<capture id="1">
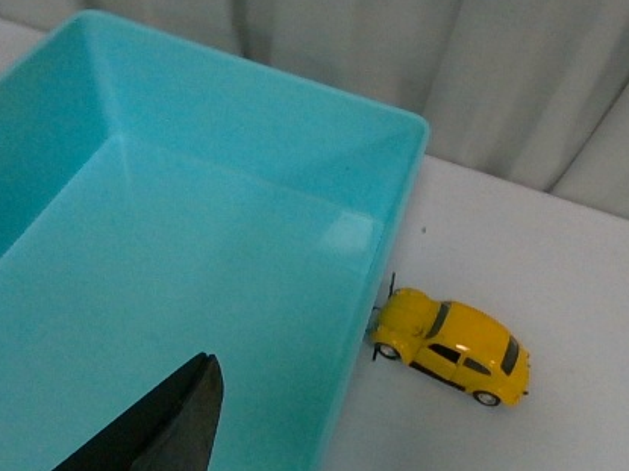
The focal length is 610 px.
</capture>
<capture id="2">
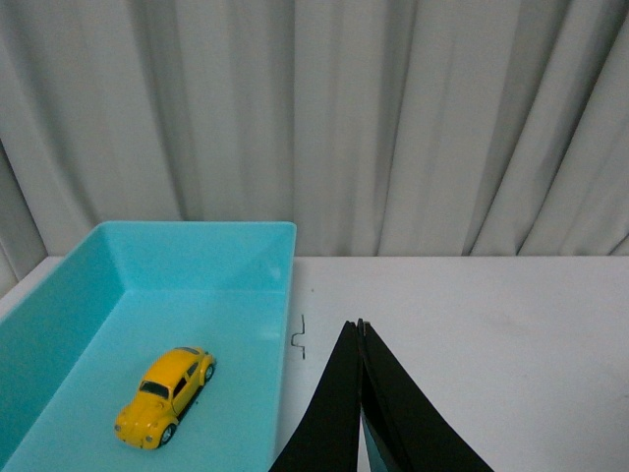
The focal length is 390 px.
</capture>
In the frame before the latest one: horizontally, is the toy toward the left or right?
Right.
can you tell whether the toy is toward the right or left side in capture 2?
Left.
